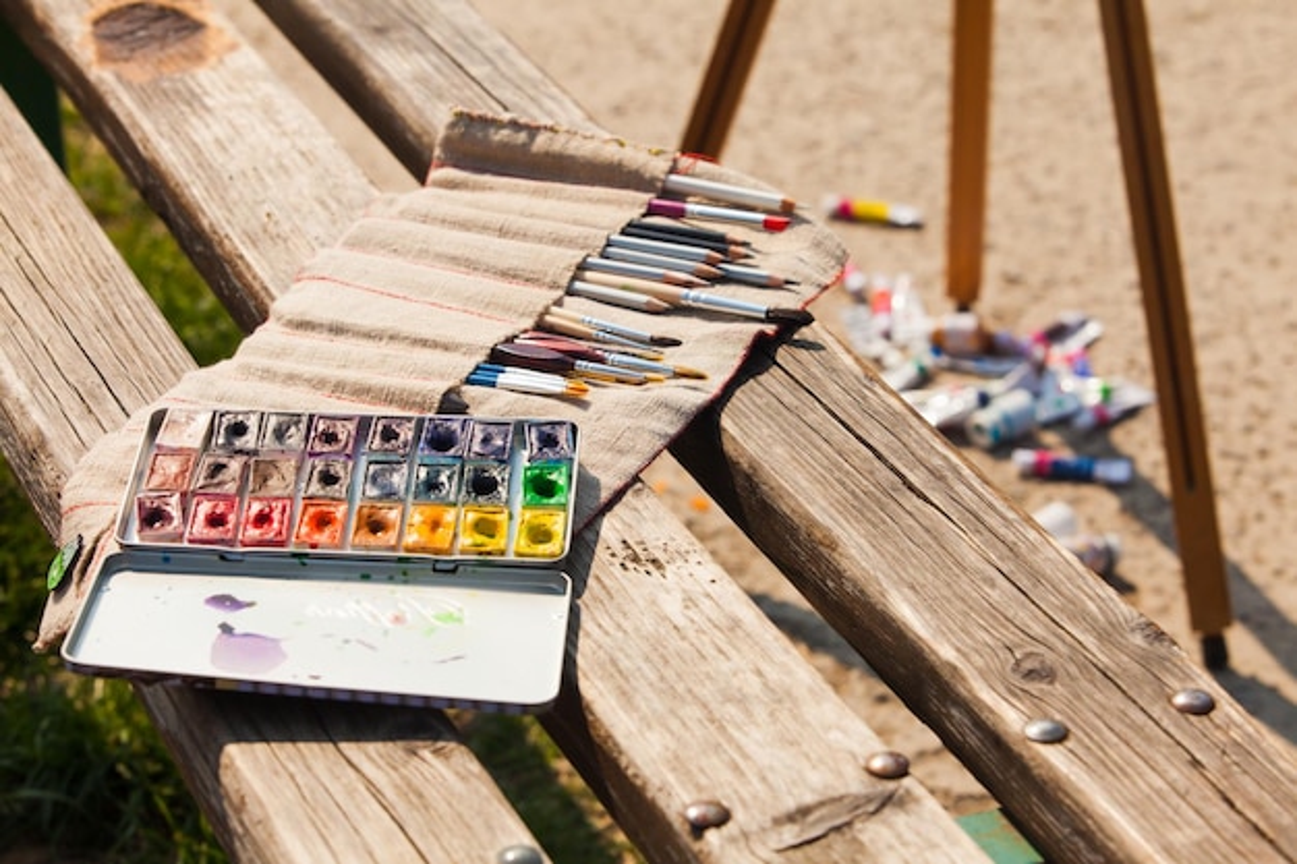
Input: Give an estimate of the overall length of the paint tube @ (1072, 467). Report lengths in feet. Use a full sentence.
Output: The longest visible dimension of the paint tube @ (1072, 467) is 0.3 ft.
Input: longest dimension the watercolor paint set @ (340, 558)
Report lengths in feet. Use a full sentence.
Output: Along its longest axis, the watercolor paint set @ (340, 558) measures 0.7 ft.
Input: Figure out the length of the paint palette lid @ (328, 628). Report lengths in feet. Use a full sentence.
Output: The real-world length of the paint palette lid @ (328, 628) comes to approximately 0.7 ft.
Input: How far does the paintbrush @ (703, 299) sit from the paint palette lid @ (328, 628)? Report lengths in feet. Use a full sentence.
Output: The paint palette lid @ (328, 628) and the paintbrush @ (703, 299) sit about 1.0 ft from each other.
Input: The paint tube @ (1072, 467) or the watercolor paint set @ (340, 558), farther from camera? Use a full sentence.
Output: When the paint tube @ (1072, 467) and the watercolor paint set @ (340, 558) are compared by camera distance, the farther is the paint tube.
